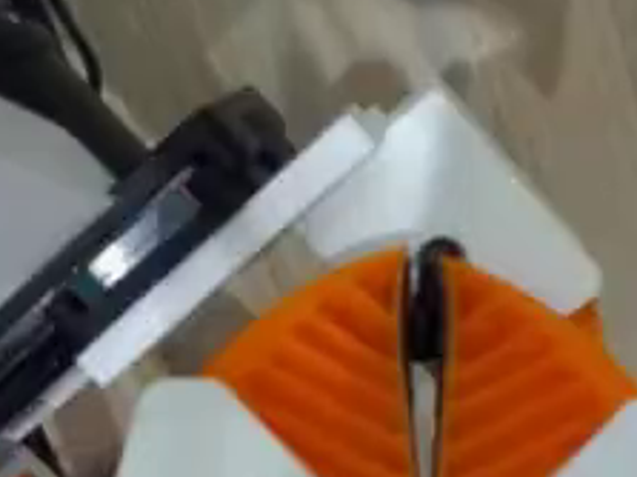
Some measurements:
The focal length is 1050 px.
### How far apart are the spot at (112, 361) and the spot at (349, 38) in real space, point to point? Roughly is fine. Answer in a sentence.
The spot at (349, 38) lies at a distance from the spot at (112, 361) of about 205 millimetres.

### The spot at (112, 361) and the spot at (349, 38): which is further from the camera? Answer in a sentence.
When the spot at (112, 361) and the spot at (349, 38) are compared by camera distance, the farther is the spot at (349, 38).

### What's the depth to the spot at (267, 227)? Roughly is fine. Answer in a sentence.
The photo places the spot at (267, 227) at a depth of 191 millimetres.

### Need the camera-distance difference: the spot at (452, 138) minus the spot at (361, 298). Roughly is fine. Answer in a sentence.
Taking the spot at (361, 298) as the reference, the spot at (452, 138) is farther away by 26 millimetres.

